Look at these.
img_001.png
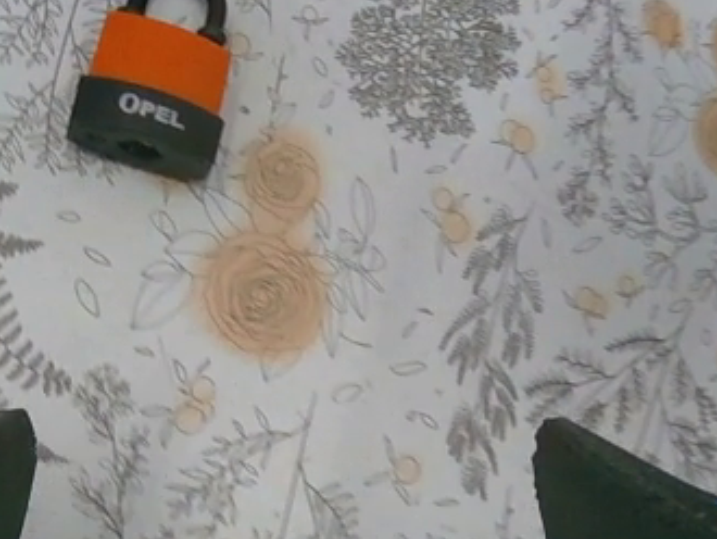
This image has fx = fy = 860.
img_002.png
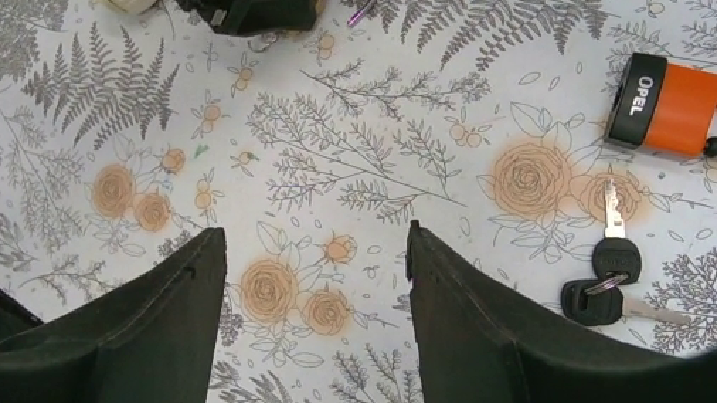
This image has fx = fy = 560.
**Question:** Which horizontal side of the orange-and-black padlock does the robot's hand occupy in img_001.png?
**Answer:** Right.

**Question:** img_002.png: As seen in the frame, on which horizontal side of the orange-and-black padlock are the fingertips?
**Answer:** Left.

